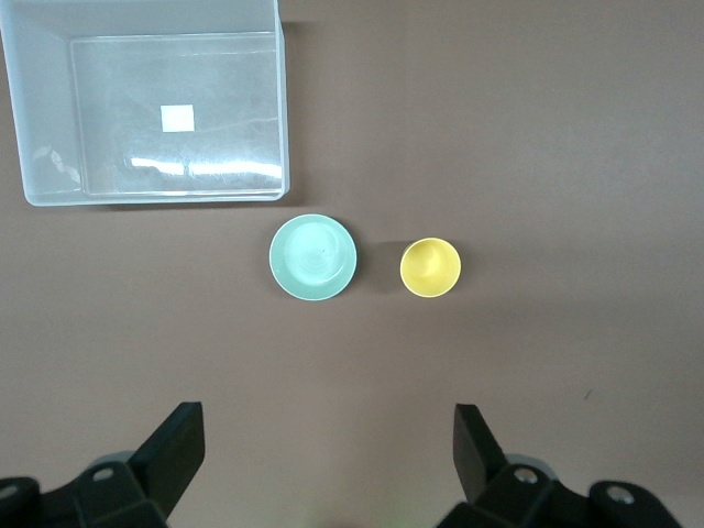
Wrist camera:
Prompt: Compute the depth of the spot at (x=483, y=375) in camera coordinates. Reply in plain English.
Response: The spot at (x=483, y=375) lies at roughly 649mm from the camera.

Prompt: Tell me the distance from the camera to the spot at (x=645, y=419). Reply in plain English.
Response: The spot at (x=645, y=419) sits 659mm from the camera.

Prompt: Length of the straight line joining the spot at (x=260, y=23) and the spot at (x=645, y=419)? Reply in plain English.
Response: The segment joining the spot at (x=260, y=23) and the spot at (x=645, y=419) has a length of 808mm.

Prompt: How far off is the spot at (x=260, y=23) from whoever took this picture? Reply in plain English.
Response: In this image, the depth of the spot at (x=260, y=23) is roughly 554mm.

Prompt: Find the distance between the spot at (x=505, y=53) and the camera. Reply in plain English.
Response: The camera sees the spot at (x=505, y=53) at a depth of 582mm.

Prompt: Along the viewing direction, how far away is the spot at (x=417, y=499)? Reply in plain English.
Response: Looking through the camera, the spot at (x=417, y=499) is about 680mm away.

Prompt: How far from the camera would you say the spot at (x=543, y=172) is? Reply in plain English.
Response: The camera is separated from the spot at (x=543, y=172) by 605mm.

